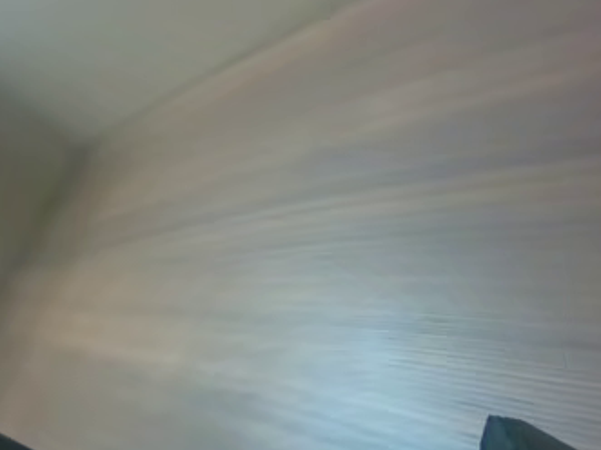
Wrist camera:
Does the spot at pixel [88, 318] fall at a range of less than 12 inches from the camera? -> no
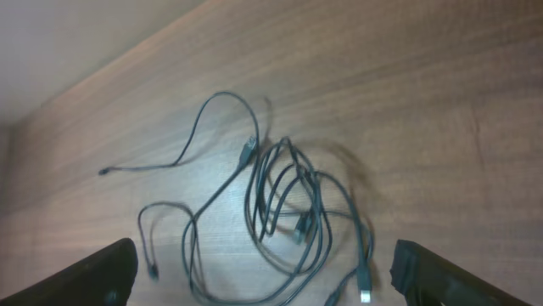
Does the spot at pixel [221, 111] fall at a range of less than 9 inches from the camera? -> no
